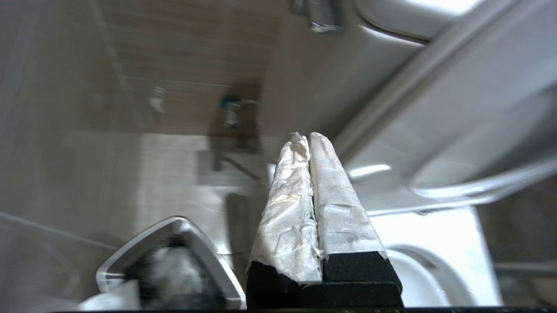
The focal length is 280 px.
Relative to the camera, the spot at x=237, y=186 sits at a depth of 88.0 cm.
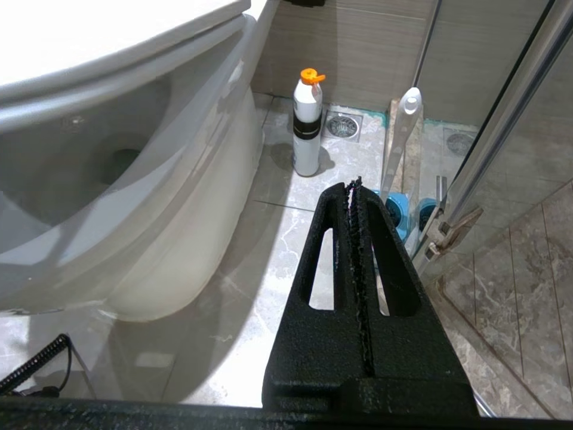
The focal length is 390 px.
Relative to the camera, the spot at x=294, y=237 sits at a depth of 82.4 cm.
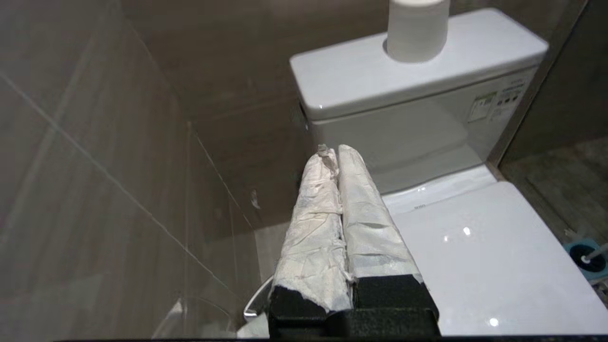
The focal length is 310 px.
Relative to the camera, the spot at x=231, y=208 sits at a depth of 96.7 cm.
